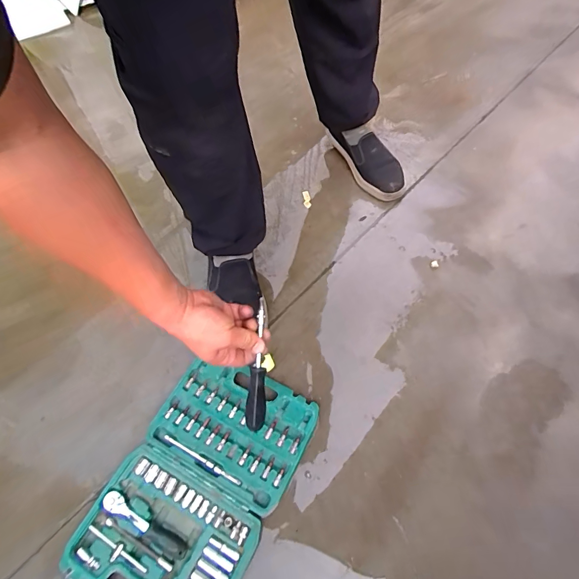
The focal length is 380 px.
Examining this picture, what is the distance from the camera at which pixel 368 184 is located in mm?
943

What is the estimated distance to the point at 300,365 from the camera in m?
0.721

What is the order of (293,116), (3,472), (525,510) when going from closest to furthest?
(525,510)
(3,472)
(293,116)

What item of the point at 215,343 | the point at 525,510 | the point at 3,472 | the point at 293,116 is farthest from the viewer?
the point at 293,116

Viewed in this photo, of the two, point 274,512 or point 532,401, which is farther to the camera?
point 532,401

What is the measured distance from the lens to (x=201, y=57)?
0.367m

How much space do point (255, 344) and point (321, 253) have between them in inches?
15.57

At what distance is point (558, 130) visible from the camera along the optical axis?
1.052 m

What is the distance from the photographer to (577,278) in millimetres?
809

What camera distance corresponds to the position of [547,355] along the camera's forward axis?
73.7 cm

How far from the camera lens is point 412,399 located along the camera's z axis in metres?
0.692

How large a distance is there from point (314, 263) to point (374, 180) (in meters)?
0.267

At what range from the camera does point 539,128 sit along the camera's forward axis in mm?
1059

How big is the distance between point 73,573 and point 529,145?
1.360 m

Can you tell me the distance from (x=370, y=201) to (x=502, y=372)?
47.8 cm

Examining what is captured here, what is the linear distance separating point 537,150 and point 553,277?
1.362 ft

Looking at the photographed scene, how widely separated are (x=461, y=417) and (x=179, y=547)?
51.6cm

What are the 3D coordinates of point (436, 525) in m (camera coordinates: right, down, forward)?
(0.233, 0.374, 0.598)

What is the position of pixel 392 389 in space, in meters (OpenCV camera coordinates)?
(0.191, 0.186, 0.702)

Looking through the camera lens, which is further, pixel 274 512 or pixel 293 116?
pixel 293 116

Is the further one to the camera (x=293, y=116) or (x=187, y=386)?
(x=293, y=116)

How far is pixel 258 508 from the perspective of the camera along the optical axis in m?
0.606

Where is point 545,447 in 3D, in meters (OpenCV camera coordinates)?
(0.443, 0.274, 0.653)
